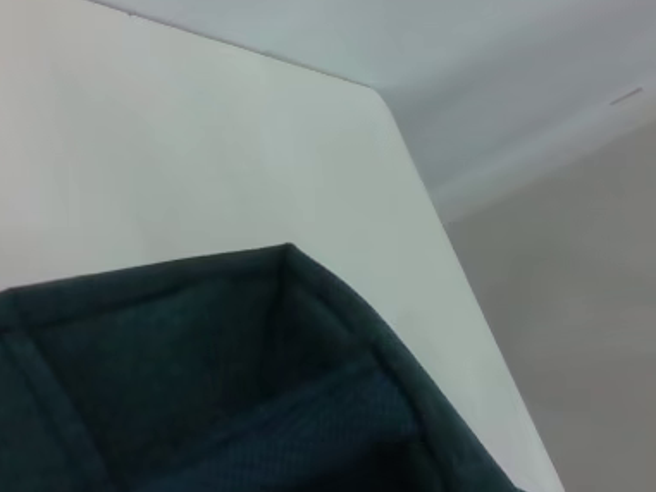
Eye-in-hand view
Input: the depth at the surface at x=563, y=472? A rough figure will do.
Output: 68 in, roughly.
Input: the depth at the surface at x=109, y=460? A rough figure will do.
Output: 15 in, roughly.
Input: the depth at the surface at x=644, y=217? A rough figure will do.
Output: 63 in, roughly.
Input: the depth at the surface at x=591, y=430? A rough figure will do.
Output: 67 in, roughly.
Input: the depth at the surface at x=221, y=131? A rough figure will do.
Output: 25 in, roughly.
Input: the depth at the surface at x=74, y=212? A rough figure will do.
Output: 19 in, roughly.
